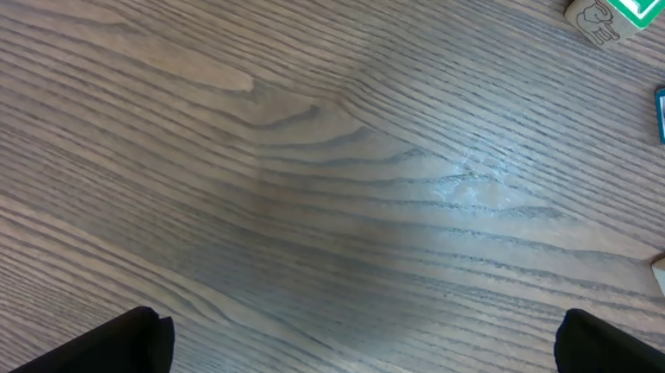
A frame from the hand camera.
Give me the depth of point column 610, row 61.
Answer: 203 mm
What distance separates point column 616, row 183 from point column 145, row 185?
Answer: 267 mm
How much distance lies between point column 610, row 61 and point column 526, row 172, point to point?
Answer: 75 mm
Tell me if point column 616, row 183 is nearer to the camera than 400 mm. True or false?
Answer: true
